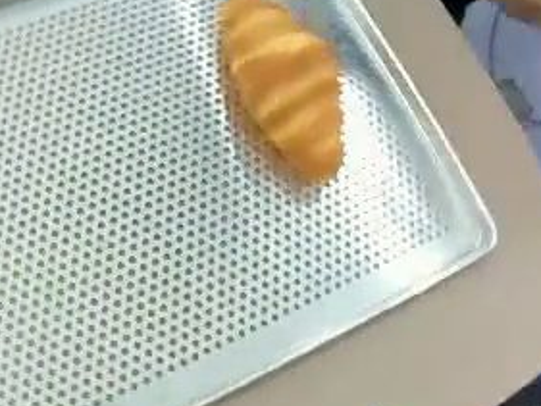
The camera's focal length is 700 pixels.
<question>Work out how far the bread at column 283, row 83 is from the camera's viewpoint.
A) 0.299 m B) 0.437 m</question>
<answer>B</answer>
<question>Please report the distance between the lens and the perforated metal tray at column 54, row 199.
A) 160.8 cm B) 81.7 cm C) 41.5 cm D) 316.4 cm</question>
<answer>C</answer>
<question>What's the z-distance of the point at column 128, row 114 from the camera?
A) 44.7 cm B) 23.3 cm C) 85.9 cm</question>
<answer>A</answer>
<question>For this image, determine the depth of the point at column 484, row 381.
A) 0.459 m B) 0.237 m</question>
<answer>A</answer>
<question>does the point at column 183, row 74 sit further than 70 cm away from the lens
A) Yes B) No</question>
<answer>B</answer>
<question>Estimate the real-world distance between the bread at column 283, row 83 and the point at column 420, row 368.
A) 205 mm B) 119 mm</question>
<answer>A</answer>
